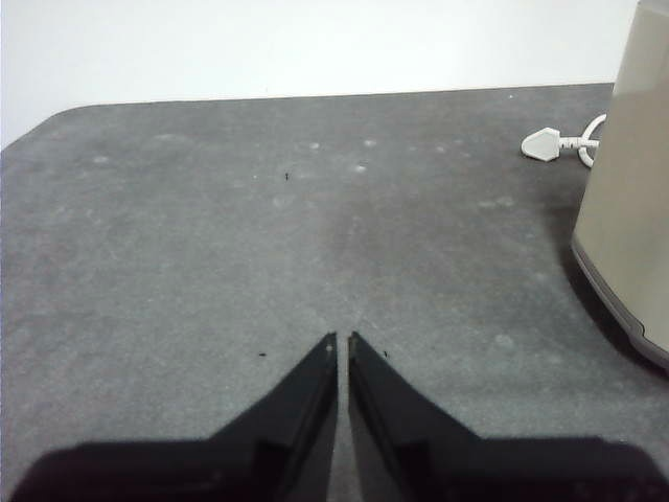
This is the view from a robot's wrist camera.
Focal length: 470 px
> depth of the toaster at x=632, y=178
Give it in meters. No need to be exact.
Around 0.26 meters.
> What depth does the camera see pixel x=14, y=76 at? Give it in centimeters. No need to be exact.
Approximately 69 centimeters.
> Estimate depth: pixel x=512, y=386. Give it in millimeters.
That's 260 millimeters.
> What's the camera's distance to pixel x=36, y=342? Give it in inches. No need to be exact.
12 inches, roughly.
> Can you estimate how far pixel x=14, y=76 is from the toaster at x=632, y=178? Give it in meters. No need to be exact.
It comes to 0.80 meters.
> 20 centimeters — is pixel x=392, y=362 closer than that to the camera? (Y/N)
N
